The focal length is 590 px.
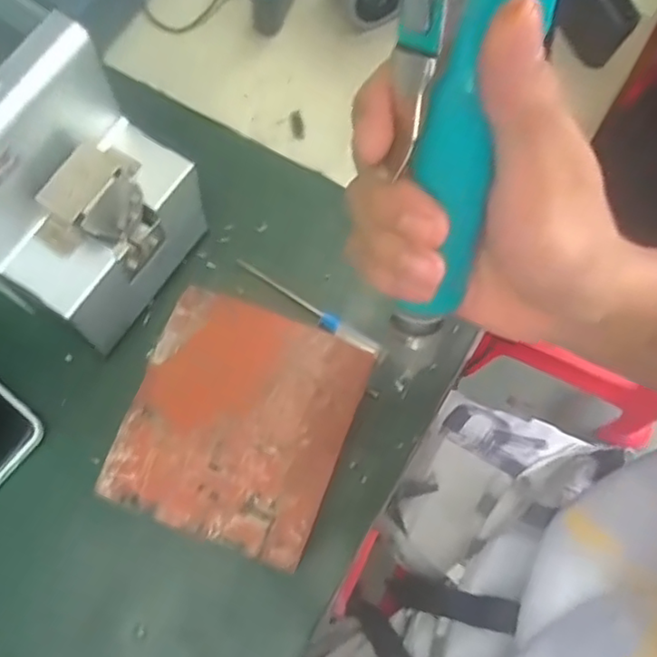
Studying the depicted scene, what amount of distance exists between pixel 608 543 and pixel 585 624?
0.050 metres

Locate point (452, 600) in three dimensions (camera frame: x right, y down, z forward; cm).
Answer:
(10.2, 22.5, 47.6)

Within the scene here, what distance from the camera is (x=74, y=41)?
1.032ft

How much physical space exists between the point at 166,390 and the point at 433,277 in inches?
7.75

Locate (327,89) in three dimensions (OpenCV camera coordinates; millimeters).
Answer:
(-4, -177, 481)

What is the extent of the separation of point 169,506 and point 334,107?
32.0cm

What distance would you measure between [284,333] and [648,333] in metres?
0.194

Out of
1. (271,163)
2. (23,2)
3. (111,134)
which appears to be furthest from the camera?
(271,163)

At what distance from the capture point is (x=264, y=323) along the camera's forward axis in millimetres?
378

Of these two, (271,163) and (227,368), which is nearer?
(227,368)

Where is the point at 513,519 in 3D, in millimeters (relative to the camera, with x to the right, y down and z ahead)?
(160, 170, 520)

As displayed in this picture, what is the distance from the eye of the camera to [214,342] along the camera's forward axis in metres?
0.371

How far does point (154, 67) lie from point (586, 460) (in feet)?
1.565

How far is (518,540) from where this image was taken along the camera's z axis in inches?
18.36

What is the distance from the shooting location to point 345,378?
0.367m

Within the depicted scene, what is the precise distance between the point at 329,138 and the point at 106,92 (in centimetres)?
17.8

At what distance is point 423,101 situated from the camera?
20.7 centimetres

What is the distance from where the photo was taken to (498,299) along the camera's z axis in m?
0.267

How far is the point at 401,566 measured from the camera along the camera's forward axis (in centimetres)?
59.8

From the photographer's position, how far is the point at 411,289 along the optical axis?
0.239 meters

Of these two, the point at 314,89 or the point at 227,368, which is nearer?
the point at 227,368

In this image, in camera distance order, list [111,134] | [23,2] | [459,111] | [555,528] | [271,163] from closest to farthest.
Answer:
[459,111] < [23,2] < [111,134] < [555,528] < [271,163]

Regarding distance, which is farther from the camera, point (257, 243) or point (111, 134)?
point (257, 243)
